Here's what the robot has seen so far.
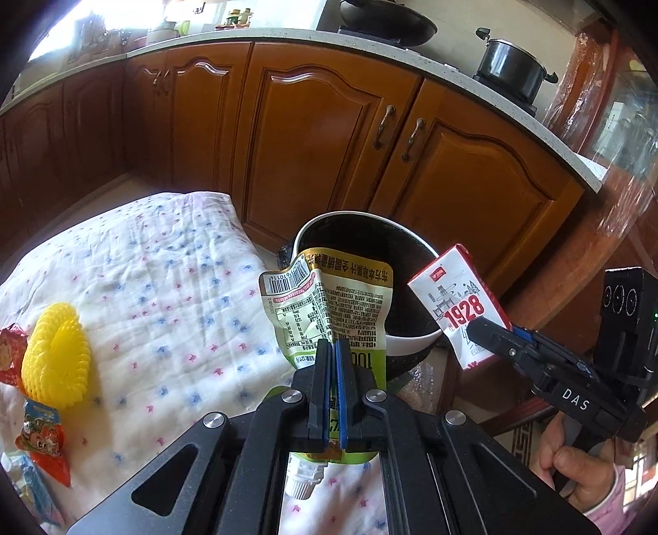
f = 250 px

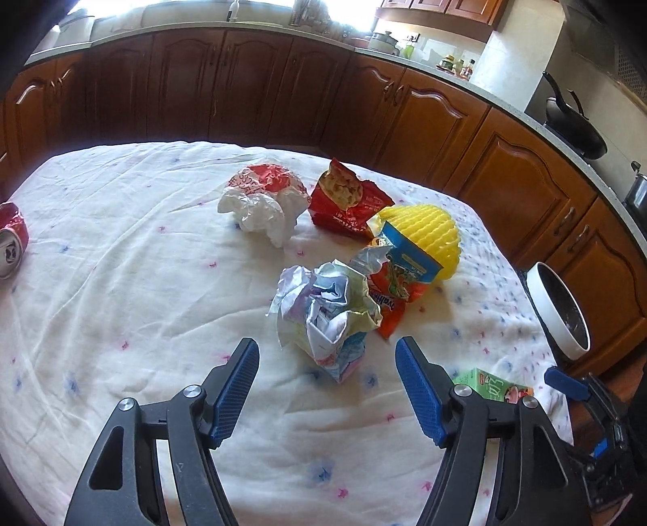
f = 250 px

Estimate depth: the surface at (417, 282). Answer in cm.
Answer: 21.5 centimetres
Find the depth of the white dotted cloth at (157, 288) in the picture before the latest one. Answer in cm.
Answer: 21.0 centimetres
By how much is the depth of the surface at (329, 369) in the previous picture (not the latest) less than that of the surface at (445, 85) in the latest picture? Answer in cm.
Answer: 60.8 centimetres
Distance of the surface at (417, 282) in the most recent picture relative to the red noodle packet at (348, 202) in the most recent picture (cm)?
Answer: 10.7 centimetres
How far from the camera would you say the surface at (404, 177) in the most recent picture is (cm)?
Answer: 101.3 centimetres
